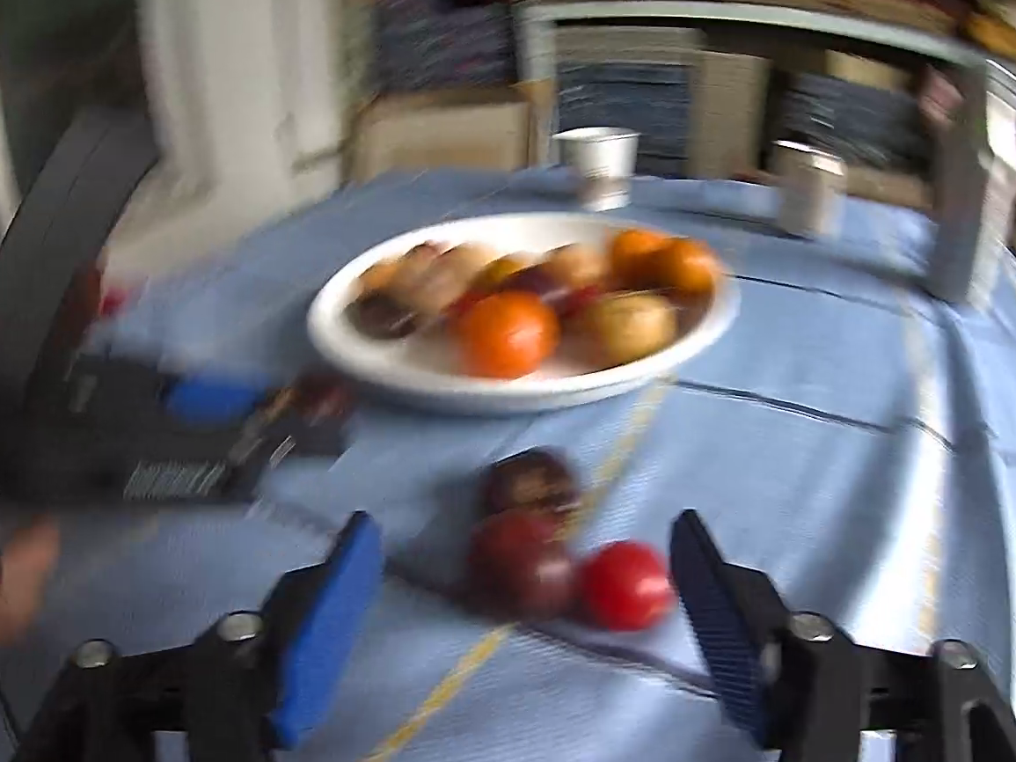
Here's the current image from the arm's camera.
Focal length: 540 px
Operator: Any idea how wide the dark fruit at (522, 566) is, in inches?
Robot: 1.3
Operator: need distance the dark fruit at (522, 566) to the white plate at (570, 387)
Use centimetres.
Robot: 9.0
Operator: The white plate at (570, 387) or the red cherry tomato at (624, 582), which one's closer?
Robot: red cherry tomato
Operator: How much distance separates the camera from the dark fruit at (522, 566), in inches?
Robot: 6.2
